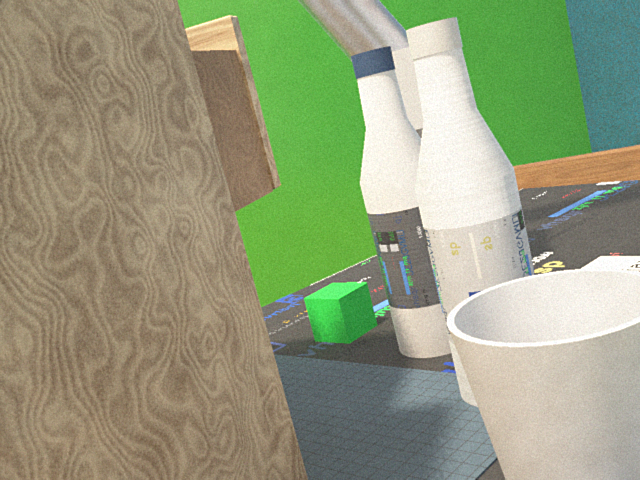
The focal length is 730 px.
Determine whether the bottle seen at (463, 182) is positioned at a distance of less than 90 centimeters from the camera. Yes.
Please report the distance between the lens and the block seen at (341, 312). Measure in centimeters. 62.0 centimeters.
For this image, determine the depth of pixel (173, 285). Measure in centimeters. 30.2 centimeters.
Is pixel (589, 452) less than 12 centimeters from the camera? No.
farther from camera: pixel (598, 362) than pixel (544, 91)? No.
